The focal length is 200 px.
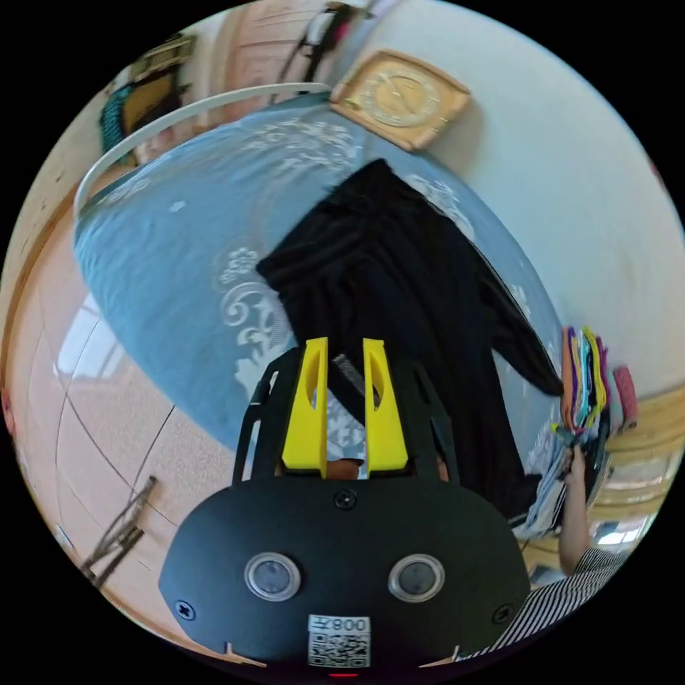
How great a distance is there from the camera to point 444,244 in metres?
0.33

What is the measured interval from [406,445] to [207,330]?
236 millimetres

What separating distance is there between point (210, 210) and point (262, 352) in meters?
0.25

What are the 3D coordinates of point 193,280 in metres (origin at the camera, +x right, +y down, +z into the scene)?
(-0.194, -0.088, 0.205)

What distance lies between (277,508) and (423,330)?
27.7 centimetres

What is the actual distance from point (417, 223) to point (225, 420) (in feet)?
1.42

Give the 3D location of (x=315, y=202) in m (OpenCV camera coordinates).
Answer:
(-0.048, -0.239, 0.274)

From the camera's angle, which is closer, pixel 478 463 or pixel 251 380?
pixel 251 380

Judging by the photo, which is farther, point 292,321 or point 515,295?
point 515,295

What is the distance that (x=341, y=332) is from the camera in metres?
0.24

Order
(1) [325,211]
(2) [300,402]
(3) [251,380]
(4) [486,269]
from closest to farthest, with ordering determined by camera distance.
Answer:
(2) [300,402] < (3) [251,380] < (1) [325,211] < (4) [486,269]

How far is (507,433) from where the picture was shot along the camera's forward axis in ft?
1.05

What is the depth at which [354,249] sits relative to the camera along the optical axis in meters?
0.27

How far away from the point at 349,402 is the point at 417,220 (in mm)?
347

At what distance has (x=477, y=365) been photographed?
30.2cm

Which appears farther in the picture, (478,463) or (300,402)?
(478,463)

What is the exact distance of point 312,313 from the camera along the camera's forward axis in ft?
0.78

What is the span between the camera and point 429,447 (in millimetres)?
65

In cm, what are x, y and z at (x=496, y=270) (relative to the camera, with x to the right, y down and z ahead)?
(39.5, -20.5, 40.9)

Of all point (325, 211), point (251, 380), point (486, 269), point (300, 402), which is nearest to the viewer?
point (300, 402)

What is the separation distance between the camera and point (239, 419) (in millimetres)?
195

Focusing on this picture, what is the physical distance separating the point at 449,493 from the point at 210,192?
17.18 inches

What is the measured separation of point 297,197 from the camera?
26.9 centimetres
